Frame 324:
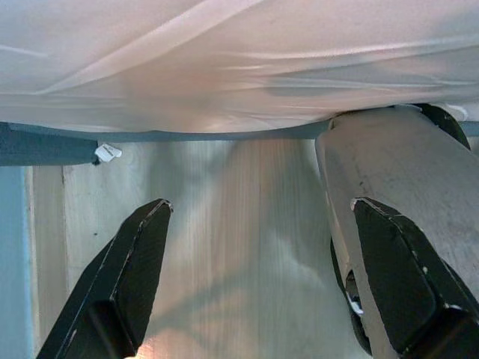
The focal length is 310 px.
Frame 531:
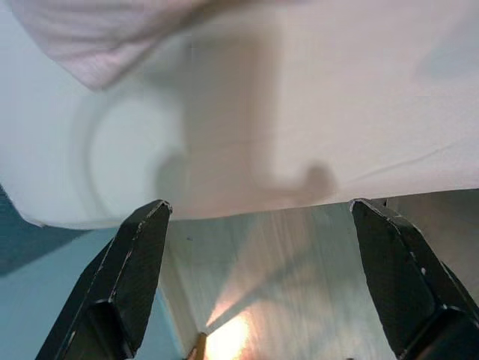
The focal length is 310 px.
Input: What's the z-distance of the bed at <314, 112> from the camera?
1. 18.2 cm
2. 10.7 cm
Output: 1. 18.2 cm
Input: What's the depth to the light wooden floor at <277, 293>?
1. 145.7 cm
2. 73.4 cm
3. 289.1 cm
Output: 2. 73.4 cm
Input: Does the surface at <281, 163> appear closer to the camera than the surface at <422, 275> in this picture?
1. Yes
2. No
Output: 2. No
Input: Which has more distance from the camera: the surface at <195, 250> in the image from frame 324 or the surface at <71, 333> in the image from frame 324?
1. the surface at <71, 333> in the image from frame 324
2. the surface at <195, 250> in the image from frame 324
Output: 2. the surface at <195, 250> in the image from frame 324
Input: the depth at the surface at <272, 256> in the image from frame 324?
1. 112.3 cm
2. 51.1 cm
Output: 2. 51.1 cm
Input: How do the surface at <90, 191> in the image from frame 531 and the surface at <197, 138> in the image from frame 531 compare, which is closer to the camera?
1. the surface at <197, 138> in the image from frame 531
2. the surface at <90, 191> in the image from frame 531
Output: 1. the surface at <197, 138> in the image from frame 531
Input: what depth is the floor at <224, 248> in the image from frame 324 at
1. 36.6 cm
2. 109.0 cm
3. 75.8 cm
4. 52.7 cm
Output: 4. 52.7 cm
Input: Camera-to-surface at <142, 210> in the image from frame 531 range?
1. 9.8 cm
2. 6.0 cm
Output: 1. 9.8 cm
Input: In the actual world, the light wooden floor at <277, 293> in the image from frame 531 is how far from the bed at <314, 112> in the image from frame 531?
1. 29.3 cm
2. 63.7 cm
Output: 2. 63.7 cm
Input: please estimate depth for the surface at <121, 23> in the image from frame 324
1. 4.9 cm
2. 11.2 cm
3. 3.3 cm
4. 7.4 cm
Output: 2. 11.2 cm
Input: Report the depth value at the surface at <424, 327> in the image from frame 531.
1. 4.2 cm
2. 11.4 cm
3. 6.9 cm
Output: 3. 6.9 cm
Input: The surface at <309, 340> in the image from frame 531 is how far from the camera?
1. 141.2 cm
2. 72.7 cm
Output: 2. 72.7 cm
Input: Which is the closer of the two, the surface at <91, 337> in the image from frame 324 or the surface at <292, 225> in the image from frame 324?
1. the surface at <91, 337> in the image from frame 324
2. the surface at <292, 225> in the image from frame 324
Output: 1. the surface at <91, 337> in the image from frame 324
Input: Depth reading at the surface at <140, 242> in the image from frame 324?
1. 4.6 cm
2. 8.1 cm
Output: 2. 8.1 cm
